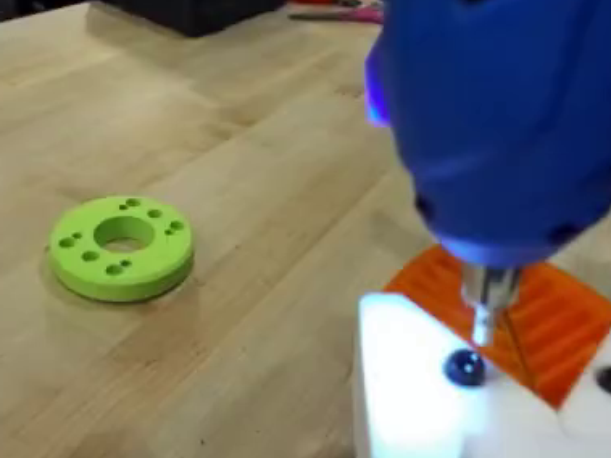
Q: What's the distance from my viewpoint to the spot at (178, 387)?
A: 32.8 cm
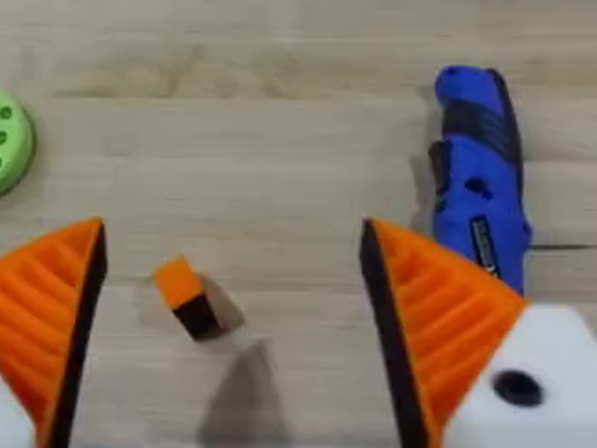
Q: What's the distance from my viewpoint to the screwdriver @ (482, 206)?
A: 39.9 cm
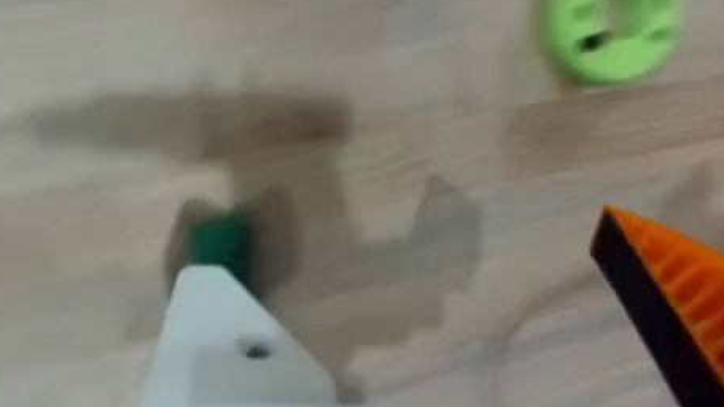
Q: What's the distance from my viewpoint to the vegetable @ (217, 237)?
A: 30.0 cm
